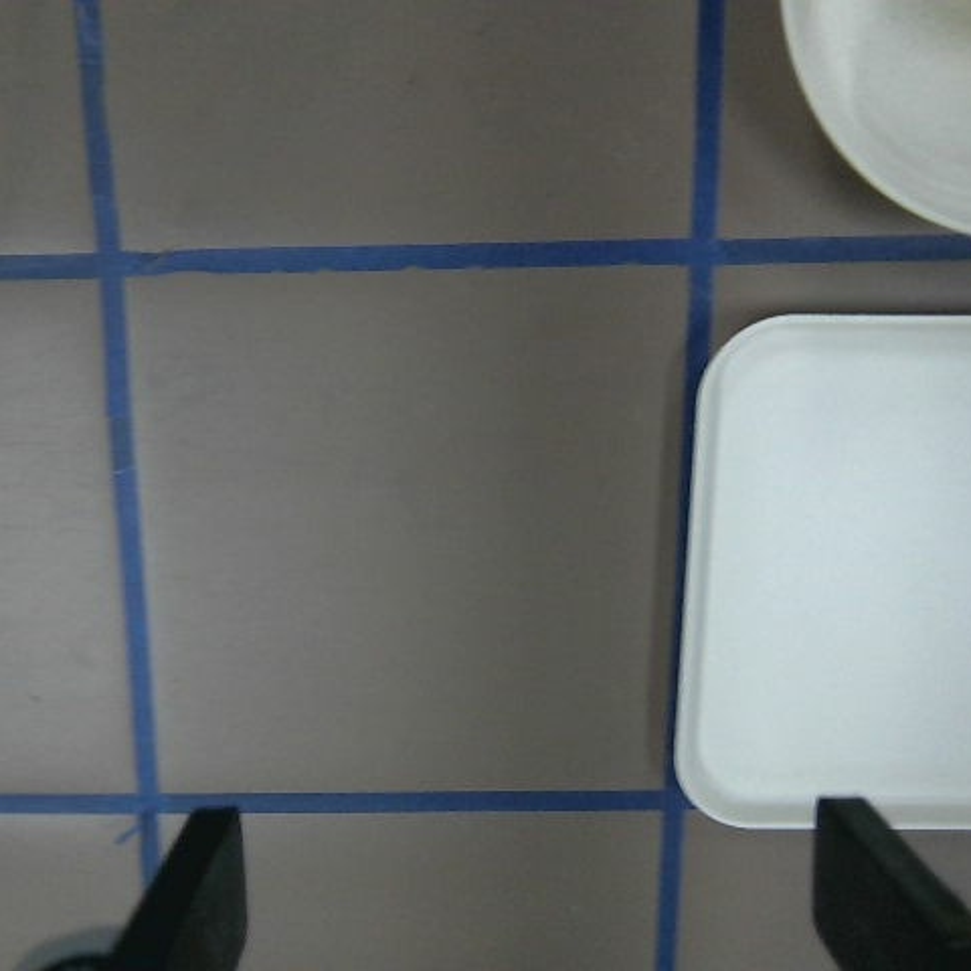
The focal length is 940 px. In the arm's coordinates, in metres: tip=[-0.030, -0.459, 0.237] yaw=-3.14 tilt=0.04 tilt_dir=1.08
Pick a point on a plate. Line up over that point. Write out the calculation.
Plate: pixel (891, 597)
Going straight down, the gripper lands at: (492, 538)
Error right in the image ≈ 0.170 m
Error up in the image ≈ -0.028 m
Image right, in the arm's axes = (cos(yaw), sin(yaw)) = (cos(-3.14), sin(-3.14)) = (-1.000, -0.002)
Image up, in the arm's axes = (-sin(yaw), cos(yaw)) = (0.002, -1.000)
Move = error right · image right + error up · image up = 0.170 · (-1.000, -0.002) + (-0.028) · (0.002, -1.000) = (-0.170, 0.028) m
New position = tip + move = (-0.030, -0.459) + (-0.170, 0.028) = (-0.200, -0.431) m
Length of the move = √((-0.170)² + 0.028²) = 0.172 m
Lined up before moving (within 0.02 m)? 0.172 ≥ 0.02, so no
